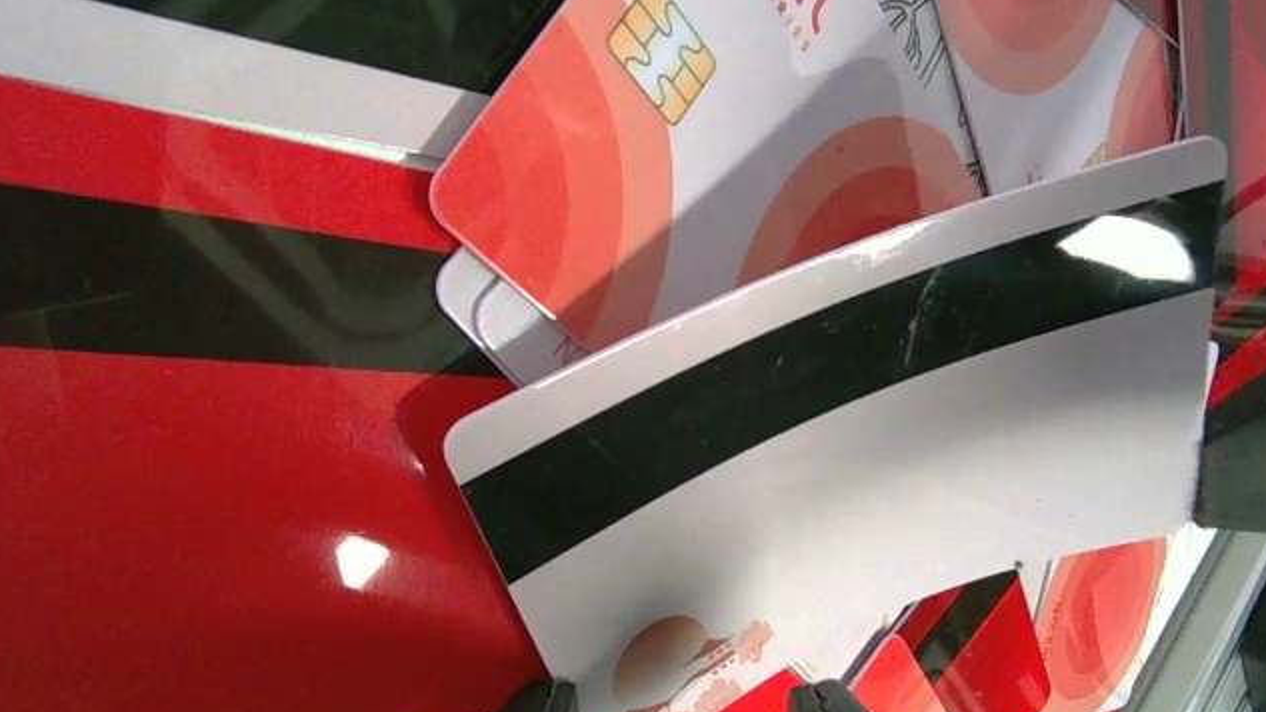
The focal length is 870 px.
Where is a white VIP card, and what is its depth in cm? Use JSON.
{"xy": [719, 485], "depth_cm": 9.4}
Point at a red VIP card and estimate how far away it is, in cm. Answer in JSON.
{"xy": [189, 591], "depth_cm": 7.0}
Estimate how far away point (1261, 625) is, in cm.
25.2
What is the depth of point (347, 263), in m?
0.072
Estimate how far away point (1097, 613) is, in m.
0.182
